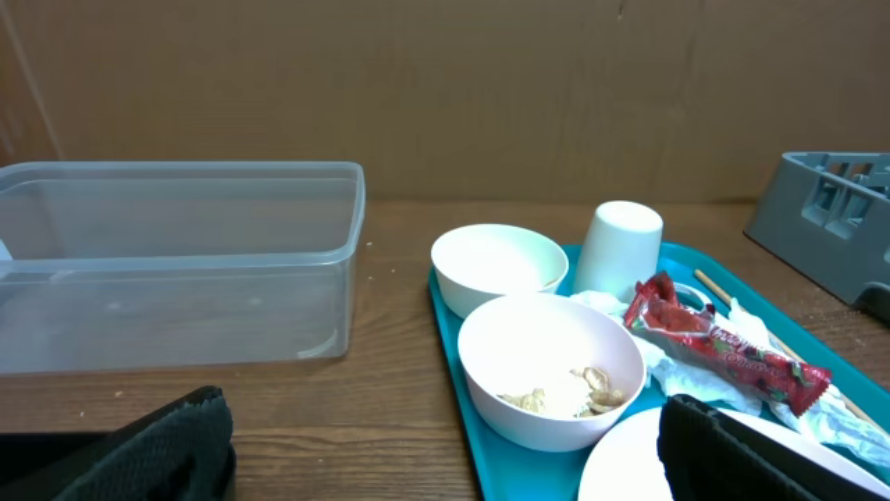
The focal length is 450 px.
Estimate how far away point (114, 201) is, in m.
0.427
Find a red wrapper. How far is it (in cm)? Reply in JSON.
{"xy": [789, 382], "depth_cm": 28.0}
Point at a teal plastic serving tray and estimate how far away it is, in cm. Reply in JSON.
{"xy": [523, 473], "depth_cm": 26.3}
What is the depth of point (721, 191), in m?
0.651
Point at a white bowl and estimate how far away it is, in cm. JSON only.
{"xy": [533, 336], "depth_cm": 34.2}
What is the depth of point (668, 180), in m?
0.636
